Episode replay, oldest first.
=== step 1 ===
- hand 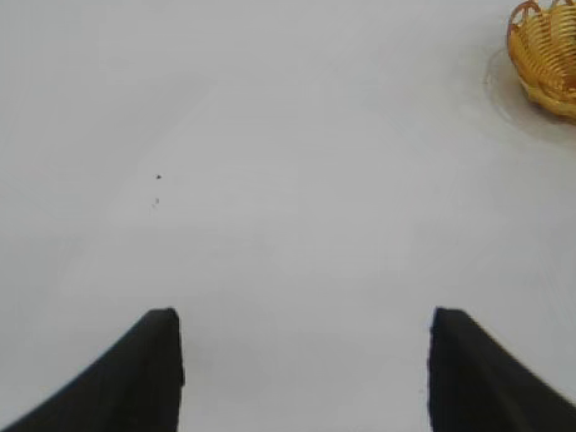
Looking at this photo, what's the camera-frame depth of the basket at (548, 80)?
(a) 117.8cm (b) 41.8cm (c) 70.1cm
b
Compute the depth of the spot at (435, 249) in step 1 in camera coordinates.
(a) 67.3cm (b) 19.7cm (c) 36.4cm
c
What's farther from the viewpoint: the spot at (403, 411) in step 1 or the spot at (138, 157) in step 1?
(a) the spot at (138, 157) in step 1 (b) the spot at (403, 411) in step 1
a
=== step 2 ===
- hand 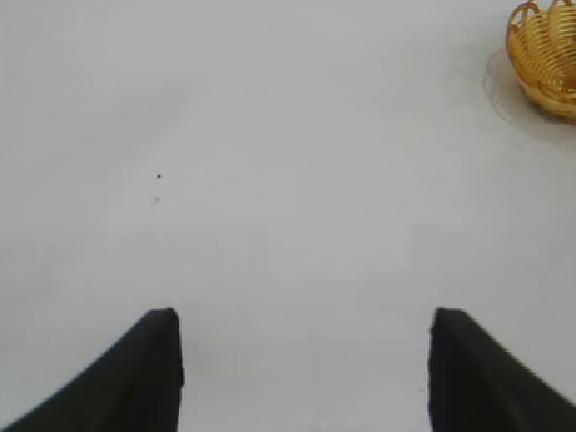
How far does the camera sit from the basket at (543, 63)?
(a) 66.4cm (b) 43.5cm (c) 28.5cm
b
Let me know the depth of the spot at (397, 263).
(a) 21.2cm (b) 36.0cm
b
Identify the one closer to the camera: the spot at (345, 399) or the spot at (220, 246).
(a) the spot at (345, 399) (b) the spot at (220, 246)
a
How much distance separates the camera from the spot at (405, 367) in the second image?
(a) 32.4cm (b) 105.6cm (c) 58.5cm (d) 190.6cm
a
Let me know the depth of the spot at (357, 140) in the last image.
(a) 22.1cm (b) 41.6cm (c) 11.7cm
b
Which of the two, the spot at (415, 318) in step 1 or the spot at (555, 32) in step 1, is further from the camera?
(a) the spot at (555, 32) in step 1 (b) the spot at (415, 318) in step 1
a
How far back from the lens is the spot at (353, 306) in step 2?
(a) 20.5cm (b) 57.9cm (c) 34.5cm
c
